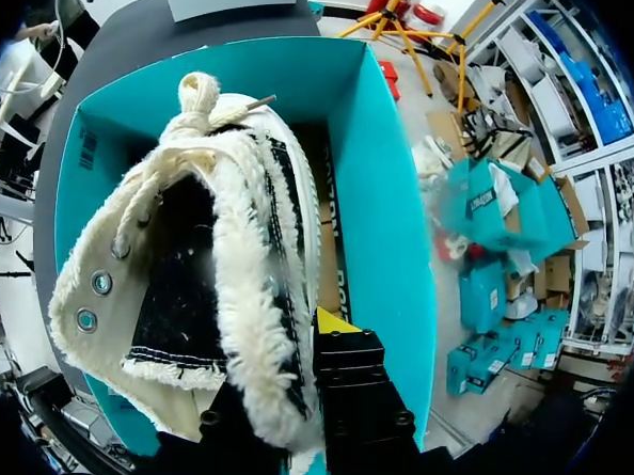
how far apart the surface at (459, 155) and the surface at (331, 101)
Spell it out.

One hundred thirty-three centimetres

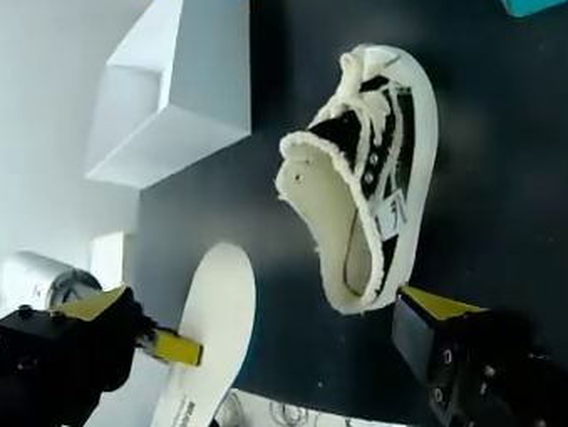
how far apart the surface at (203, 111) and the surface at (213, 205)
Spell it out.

Sixteen centimetres

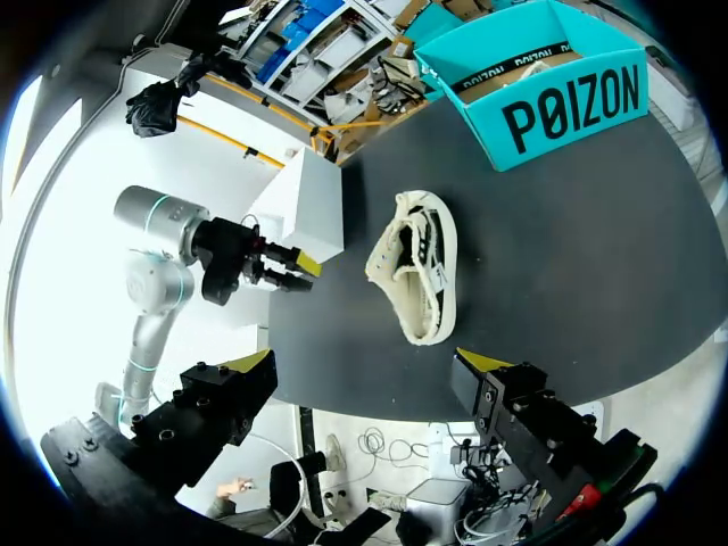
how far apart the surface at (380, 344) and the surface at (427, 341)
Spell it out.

Thirteen centimetres

